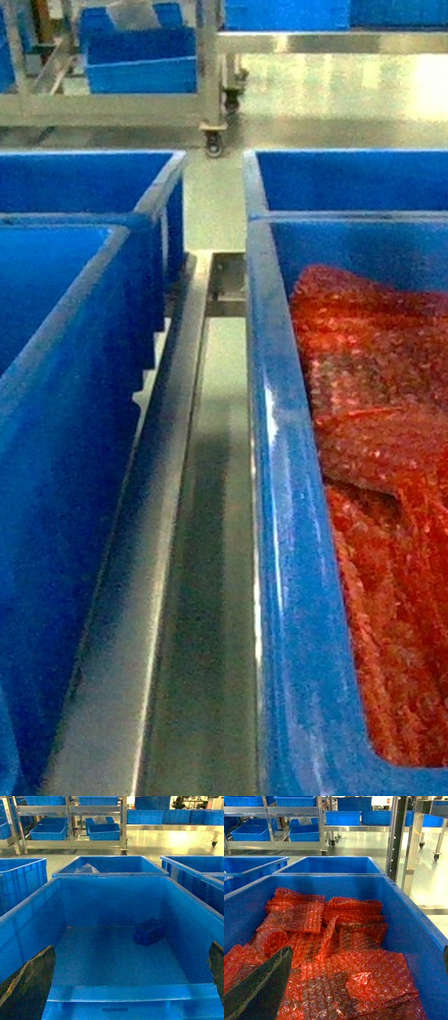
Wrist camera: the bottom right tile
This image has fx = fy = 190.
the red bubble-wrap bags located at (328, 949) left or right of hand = left
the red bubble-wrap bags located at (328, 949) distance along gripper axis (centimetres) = 17.6
